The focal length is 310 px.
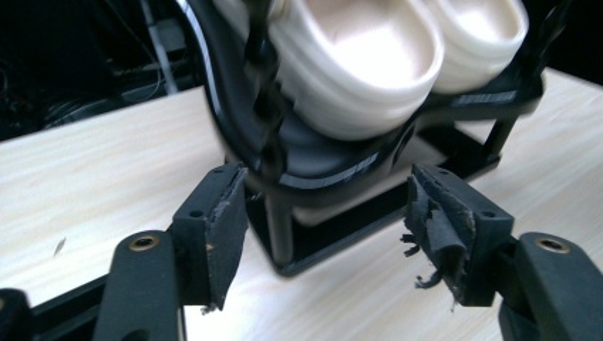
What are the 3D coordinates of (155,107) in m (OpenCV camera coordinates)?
(-0.211, -0.092, 0.445)

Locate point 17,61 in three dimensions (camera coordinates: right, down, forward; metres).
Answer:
(-1.316, -0.506, 1.422)

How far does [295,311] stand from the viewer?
0.228 meters

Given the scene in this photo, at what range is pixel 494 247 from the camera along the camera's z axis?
0.071 m

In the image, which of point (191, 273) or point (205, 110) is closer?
point (191, 273)

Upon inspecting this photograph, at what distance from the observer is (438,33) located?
191 mm

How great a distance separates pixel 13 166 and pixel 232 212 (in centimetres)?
41.6

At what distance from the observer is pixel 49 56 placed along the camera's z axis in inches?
55.87

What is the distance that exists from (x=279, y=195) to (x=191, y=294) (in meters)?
0.107

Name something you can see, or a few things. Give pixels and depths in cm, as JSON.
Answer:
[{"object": "cream slippers", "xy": [370, 57], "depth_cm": 19.3}]

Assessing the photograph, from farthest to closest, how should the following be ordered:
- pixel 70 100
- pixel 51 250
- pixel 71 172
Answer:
pixel 70 100 > pixel 71 172 > pixel 51 250

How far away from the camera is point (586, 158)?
13.39 inches

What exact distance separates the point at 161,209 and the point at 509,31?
1.078ft

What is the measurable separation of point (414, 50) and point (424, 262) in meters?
0.166

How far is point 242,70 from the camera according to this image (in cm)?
21.5

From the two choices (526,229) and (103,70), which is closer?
(526,229)

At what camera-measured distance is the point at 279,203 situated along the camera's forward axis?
0.190 m

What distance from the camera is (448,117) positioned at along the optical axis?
8.96 inches
